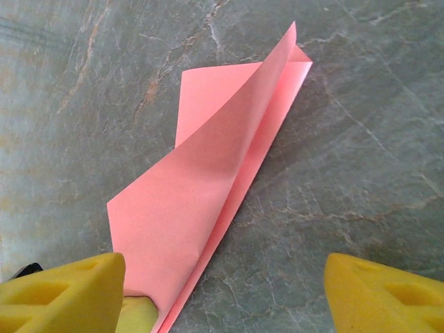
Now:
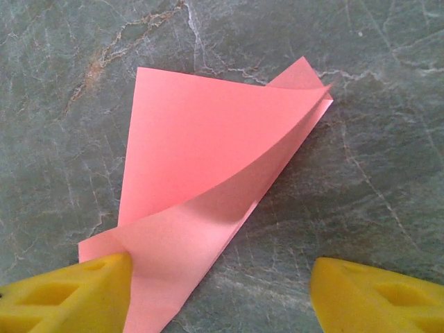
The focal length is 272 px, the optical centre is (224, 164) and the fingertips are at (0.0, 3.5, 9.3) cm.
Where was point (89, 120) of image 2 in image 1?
[149, 124]
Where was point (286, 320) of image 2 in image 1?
[303, 253]
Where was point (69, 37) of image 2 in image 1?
[135, 69]
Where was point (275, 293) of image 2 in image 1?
[292, 230]
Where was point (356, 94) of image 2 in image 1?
[330, 52]
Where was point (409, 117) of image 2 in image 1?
[371, 57]
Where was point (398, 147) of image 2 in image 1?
[367, 82]
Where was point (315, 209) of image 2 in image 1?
[313, 148]
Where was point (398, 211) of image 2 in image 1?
[376, 132]
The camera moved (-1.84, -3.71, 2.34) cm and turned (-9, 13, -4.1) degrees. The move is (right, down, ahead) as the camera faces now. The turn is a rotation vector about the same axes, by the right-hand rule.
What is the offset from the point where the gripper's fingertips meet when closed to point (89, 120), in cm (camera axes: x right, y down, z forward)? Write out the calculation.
Same point in image 1: (149, 124)
Lens distortion: small
Corrected for the turn = (149, 124) rotated by (9, -13, 4.1) degrees = (77, 64)
Disparity in y = 64 - 120 = -56 px
Pixels from centre = 64 - 164 = -100 px
Depth = (focal length * move down - pixels from centre * move ahead) / disparity = (272 * (-3.71) - (-100) * 2.34) / (-56) = (-1009.12 - (-234)) / (-56) = -775.12 / (-56) = 13.8 cm
Right of the camera = (x - centre x) * depth / focal length = (89 - 224) * 13.8 / 272 = -6.8 cm
Down from the camera = (y - centre y) * depth / focal length = (120 - 164) * 13.8 / 272 = -2.2 cm
From the fingertips = (right, down, depth) - fingertips = (-6.8, -2.2, 13.8) - (0.0, 3.5, 9.3) = (-6.8, -5.7, 4.5) cm
Would the fingertips close on that exact spot? no
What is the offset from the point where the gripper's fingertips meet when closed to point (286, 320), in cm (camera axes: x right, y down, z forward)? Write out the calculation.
Same point in image 1: (303, 253)
Lens distortion: small
Corrected for the turn = (303, 253) rotated by (9, -13, 4.1) degrees = (233, 208)
Disparity in y = 208 - 320 = -112 px
Pixels from centre = 208 - 164 = 44 px
Depth = (focal length * move down - pixels from centre * move ahead) / disparity = (272 * (-3.71) - 44 * 2.34) / (-112) = (-1009.12 - 102.96) / (-112) = -1112.08 / (-112) = 9.9 cm
Right of the camera = (x - centre x) * depth / focal length = (286 - 224) * 9.9 / 272 = 2.3 cm
Down from the camera = (y - centre y) * depth / focal length = (320 - 164) * 9.9 / 272 = 5.7 cm
From the fingertips = (right, down, depth) - fingertips = (2.3, 5.7, 9.9) - (0.0, 3.5, 9.3) = (2.3, 2.2, 0.6) cm
Would the fingertips close on that exact spot? no
